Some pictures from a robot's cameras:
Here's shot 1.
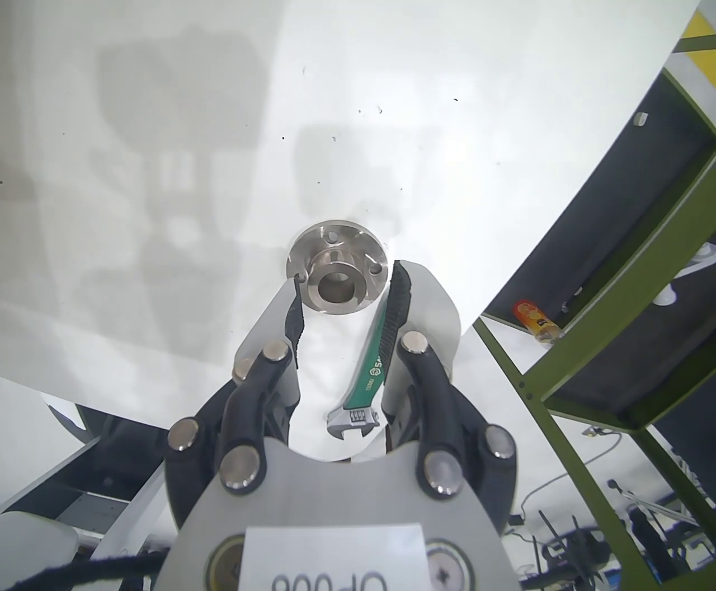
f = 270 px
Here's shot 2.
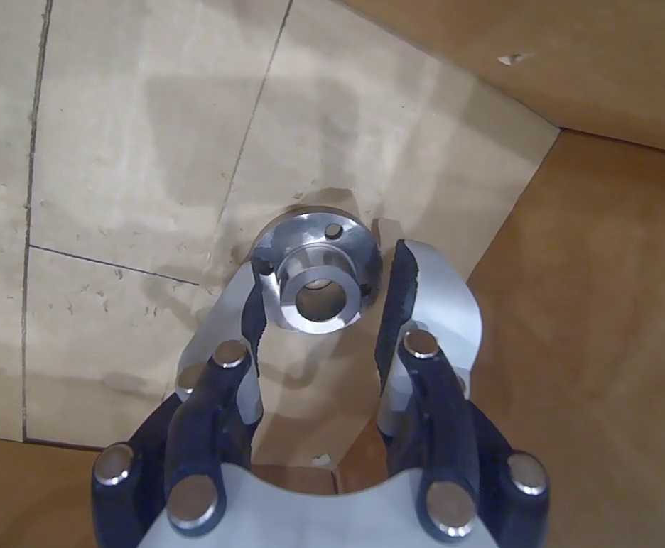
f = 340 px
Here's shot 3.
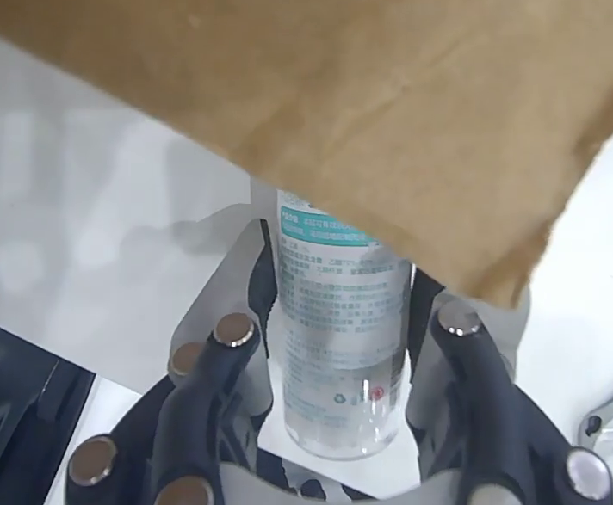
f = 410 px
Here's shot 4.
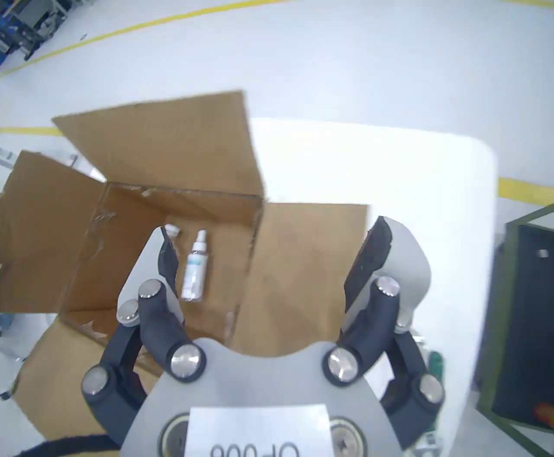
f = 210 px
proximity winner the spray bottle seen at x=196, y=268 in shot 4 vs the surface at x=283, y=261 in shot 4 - The surface at x=283, y=261 in shot 4.
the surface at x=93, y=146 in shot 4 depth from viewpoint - 11 in.
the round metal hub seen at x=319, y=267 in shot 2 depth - 5 in.
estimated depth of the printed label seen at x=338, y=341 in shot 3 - 4 in.
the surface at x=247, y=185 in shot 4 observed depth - 10 in.
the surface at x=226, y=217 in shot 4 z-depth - 16 in.
